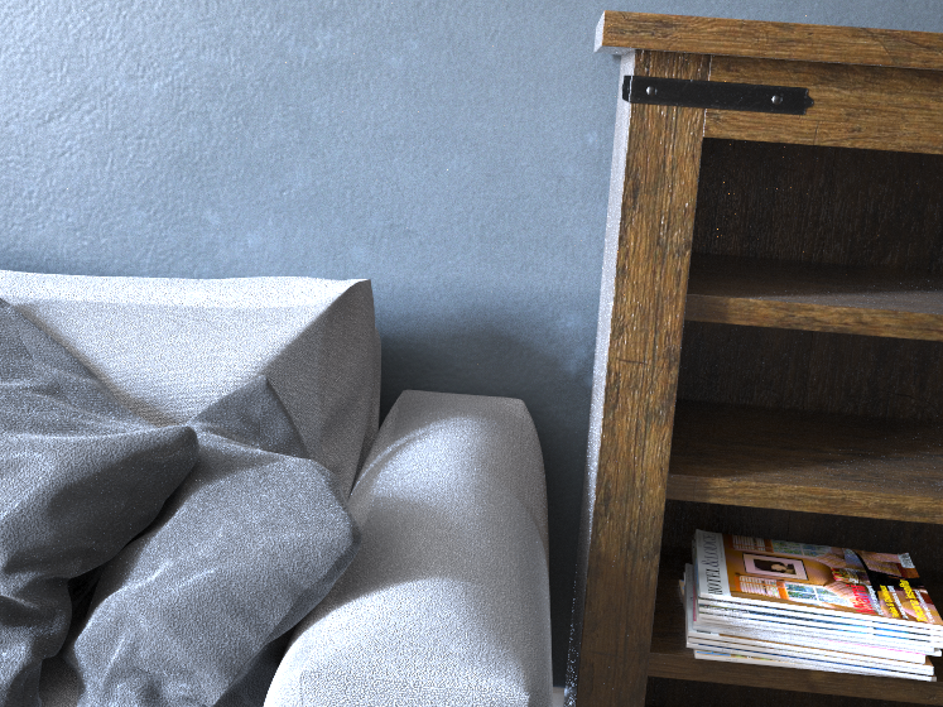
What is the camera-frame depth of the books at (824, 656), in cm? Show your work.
Opposite edges: (686, 645), (934, 672)
Physical span across the line of sight ~ 34.2 cm
Span in pixels = sqrt((934 - 686)**2 + (672 - 645)**2) = 249 px
Focal length ~ 1120 px
Distance from the camera = focal length * physical span / span in pixels = 1120 * 34.2 / 249 = 153.8 cm
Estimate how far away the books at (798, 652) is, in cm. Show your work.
Opposite edges: (680, 584), (929, 682)
Physical span across the line of sight ~ 36.7 cm
Span in pixels = sqrt((929 - 680)**2 + (682 - 584)**2) = 268 px
Distance from the camera = focal length * physical span / span in pixels = 1120 * 36.7 / 268 = 153.4 cm
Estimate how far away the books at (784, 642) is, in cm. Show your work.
Opposite edges: (682, 583), (932, 678)
Physical span across the line of sight ~ 36.6 cm
Span in pixels = sqrt((932 - 682)**2 + (678 - 583)**2) = 267 px
Distance from the camera = focal length * physical span / span in pixels = 1120 * 36.6 / 267 = 153.5 cm
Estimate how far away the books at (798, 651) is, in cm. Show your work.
Opposite edges: (681, 583), (931, 681)
Physical span across the line of sight ~ 36.9 cm
Span in pixels = sqrt((931 - 681)**2 + (681 - 583)**2) = 269 px
Distance from the camera = focal length * physical span / span in pixels = 1120 * 36.9 / 269 = 153.6 cm
